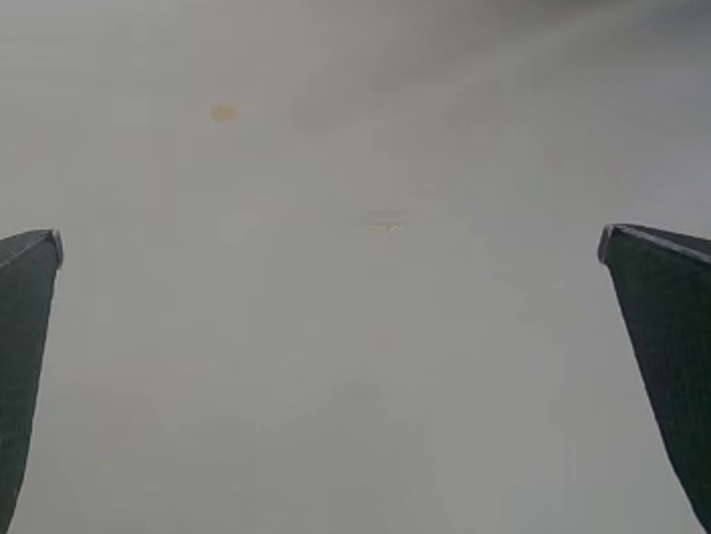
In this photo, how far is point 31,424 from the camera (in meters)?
0.084

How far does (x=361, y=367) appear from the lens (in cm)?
19.5

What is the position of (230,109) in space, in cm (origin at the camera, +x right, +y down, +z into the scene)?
(-4.2, -5.4, 26.6)

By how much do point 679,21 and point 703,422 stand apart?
0.917 feet

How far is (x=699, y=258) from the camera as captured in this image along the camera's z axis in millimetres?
87

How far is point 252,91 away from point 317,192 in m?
0.056

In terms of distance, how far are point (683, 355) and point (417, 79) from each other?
21.1 centimetres

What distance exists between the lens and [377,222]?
234 millimetres

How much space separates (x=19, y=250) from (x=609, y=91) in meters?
0.251

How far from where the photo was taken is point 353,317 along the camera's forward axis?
20.8 cm

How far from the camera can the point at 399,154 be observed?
25.8 cm

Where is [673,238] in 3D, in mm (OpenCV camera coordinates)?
(35, -3, 95)

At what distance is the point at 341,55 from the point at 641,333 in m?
0.215

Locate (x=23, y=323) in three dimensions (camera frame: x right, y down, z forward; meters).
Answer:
(-0.036, 0.006, 0.083)

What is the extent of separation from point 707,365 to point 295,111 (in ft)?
0.656

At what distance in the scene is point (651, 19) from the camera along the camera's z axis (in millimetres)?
325

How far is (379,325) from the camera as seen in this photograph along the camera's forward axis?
206 millimetres

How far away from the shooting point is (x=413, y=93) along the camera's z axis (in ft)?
0.921
